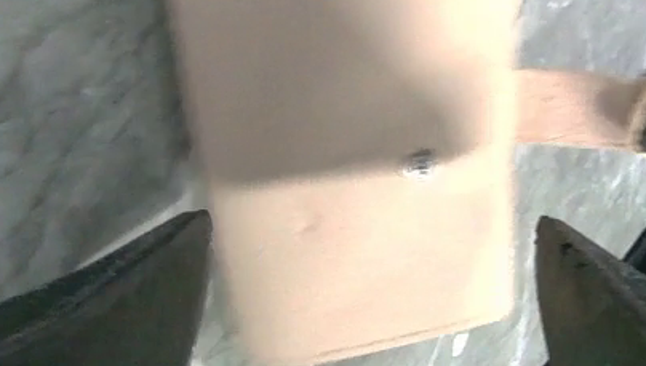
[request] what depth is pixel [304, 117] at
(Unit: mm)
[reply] Approx. 152mm
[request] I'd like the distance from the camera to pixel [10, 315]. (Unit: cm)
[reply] Approx. 9.4cm
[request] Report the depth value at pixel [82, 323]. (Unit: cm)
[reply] Approx. 9.4cm
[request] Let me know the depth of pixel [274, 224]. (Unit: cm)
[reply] Approx. 16.4cm
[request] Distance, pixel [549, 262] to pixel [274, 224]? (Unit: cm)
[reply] Approx. 6.4cm
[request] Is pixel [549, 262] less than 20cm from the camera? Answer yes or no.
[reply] Yes
